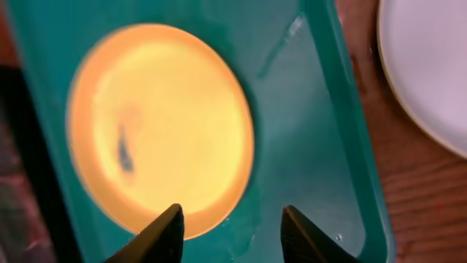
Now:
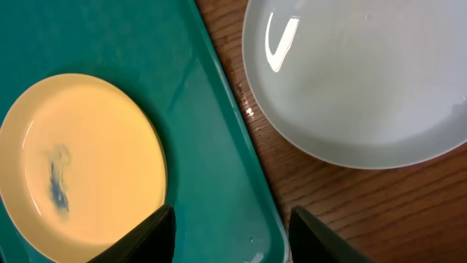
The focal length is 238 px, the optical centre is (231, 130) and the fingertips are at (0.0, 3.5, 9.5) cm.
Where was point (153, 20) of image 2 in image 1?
out of view
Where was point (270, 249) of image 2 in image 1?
[364, 248]
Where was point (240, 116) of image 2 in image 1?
[357, 97]
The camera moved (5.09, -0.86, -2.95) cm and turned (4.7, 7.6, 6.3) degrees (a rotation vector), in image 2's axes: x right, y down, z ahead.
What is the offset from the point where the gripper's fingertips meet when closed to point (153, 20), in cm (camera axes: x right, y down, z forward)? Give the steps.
In image 1: out of view, so can't triangulate
Depth by eye ≈ 21.6 cm
Right of the camera = (x - centre x) * depth / focal length = (153 - 231) * 21.6 / 238 = -7.1 cm
Down from the camera = (y - centre y) * depth / focal length = (20 - 130) * 21.6 / 238 = -10.0 cm
From the fingertips = (right, down, depth) - fingertips = (-7.1, -10.0, 21.6) - (0.0, 3.5, 9.5) = (-7.1, -13.5, 12.1) cm
Between the fingers? no
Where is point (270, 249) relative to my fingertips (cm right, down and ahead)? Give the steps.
In image 1: (364, 248)
Lens distortion: small
With the camera's turn undone = (364, 248) rotated by (-4.7, -7.6, -6.3) degrees = (342, 251)
Shift in x = 342 - 270 = 72 px
Pixels from centre = 342 - 231 = 111 px
Depth = (focal length * move right - pixels from centre * move ahead) / shift = (238 * 5.09 - 111 * (-2.95)) / 72 = (1211.42 - (-327.45)) / 72 = 1538.87 / 72 = 21.4 cm
Right of the camera = (x - centre x) * depth / focal length = (270 - 231) * 21.4 / 238 = 3.5 cm
Down from the camera = (y - centre y) * depth / focal length = (249 - 130) * 21.4 / 238 = 10.7 cm
From the fingertips = (right, down, depth) - fingertips = (3.5, 10.7, 21.4) - (0.0, 3.5, 9.5) = (3.5, 7.2, 11.9) cm
Between the fingers? no
